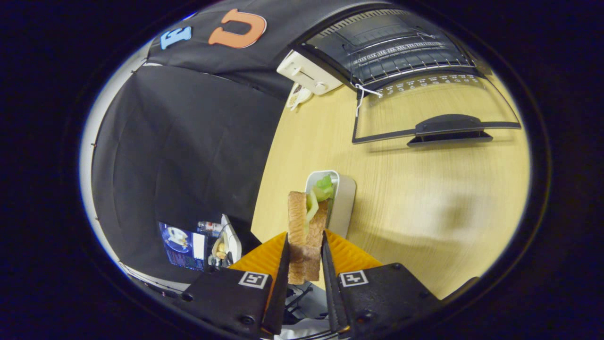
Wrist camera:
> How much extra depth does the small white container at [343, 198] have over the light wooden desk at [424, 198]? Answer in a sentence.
Compared with the light wooden desk at [424, 198], the small white container at [343, 198] is farther from the lens by 5.6 cm.
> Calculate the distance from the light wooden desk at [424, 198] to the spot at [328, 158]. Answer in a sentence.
The real-world distance between the light wooden desk at [424, 198] and the spot at [328, 158] is approximately 19.0 cm.
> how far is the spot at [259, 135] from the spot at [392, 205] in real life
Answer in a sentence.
Between the spot at [392, 205] and the spot at [259, 135], the distance is 83.4 cm.
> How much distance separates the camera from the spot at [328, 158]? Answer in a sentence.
Seen from the camera, the spot at [328, 158] lies at a depth of 29.0 cm.
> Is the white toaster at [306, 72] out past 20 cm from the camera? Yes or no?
Yes.
